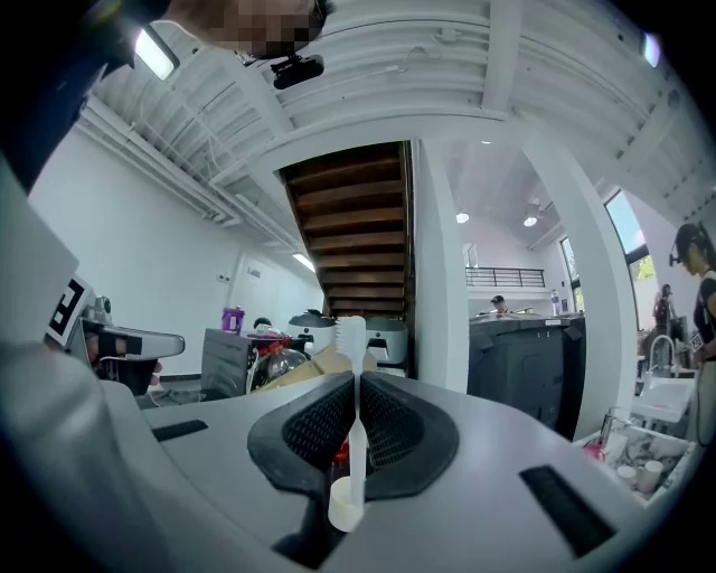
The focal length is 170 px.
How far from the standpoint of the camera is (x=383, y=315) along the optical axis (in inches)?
101.90

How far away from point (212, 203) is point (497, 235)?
7.900 m

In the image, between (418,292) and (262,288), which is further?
(262,288)

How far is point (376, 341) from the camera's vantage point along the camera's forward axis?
1448 mm

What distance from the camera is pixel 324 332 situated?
156.8cm

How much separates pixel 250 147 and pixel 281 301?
108.94 inches

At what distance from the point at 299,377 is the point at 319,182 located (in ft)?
5.679

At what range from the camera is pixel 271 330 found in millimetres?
1088

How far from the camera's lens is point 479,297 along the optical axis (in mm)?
5696

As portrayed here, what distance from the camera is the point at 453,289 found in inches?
26.96

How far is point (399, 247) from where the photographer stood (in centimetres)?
192.5

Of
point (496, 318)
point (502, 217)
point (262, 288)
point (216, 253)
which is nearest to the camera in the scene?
point (496, 318)

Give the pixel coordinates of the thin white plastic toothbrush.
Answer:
(357, 452)

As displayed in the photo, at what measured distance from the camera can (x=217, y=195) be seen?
1.524 meters

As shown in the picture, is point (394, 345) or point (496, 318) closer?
point (496, 318)

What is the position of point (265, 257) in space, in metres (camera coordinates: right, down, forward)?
(-1.743, -0.553, 2.929)

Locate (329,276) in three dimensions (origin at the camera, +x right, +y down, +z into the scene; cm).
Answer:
(-41.3, -14.8, 239.5)

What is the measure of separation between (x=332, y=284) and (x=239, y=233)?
1.770 metres
